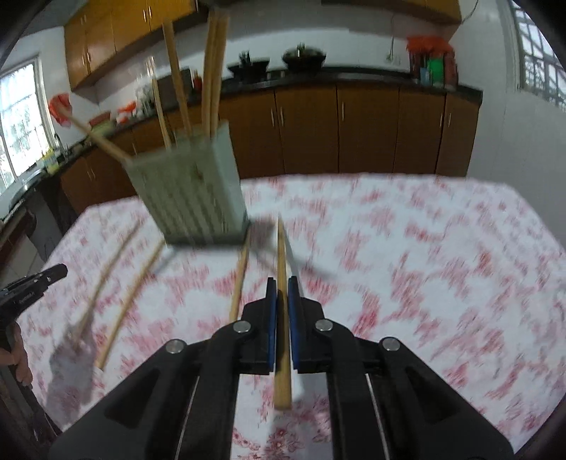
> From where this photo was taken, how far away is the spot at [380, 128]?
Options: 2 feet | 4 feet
4 feet
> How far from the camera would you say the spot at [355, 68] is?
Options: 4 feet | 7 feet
4 feet
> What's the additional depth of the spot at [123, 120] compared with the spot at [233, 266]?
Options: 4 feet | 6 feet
4 feet
